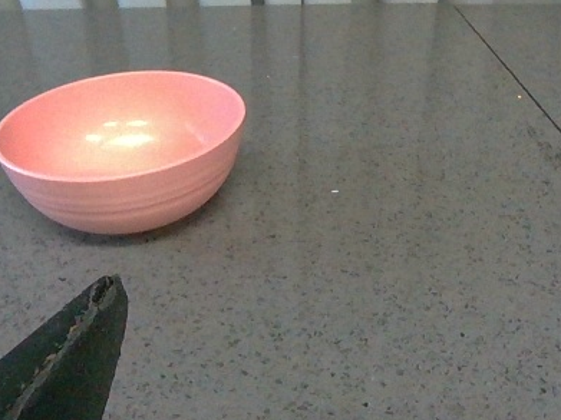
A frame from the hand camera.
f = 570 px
Not the length, the width: how wide is the bowl? [centimetres] Roughly is fine.
Answer:
12 cm
What's the depth to the bowl? [centimetres] Roughly is fine.
Answer:
38 cm
